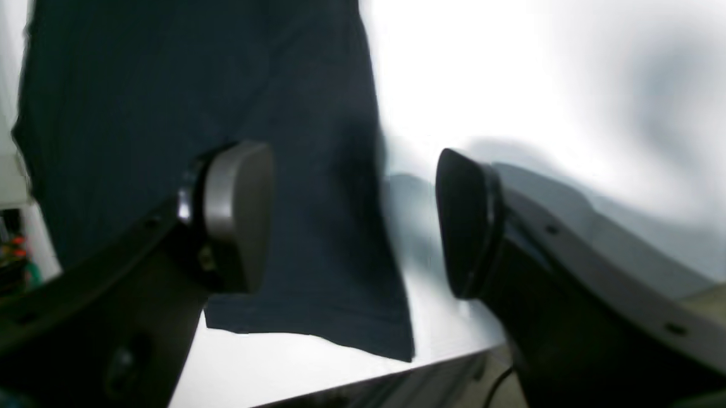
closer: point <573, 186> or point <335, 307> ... point <573, 186>
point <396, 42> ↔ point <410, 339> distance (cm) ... 14.7
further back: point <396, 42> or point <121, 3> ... point <121, 3>
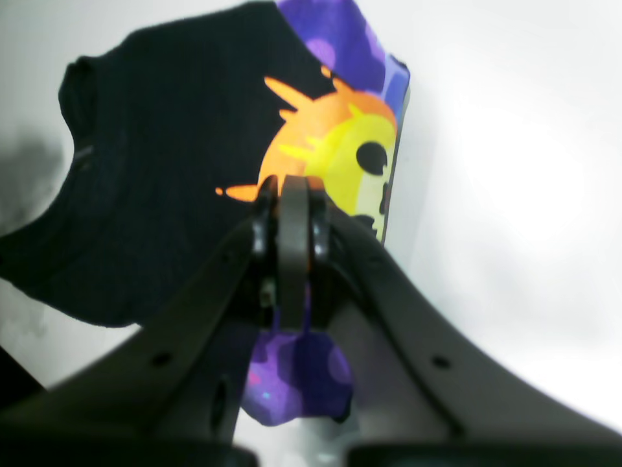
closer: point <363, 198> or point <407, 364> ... point <407, 364>
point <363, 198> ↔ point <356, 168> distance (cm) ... 1.3
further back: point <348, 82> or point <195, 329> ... point <348, 82>
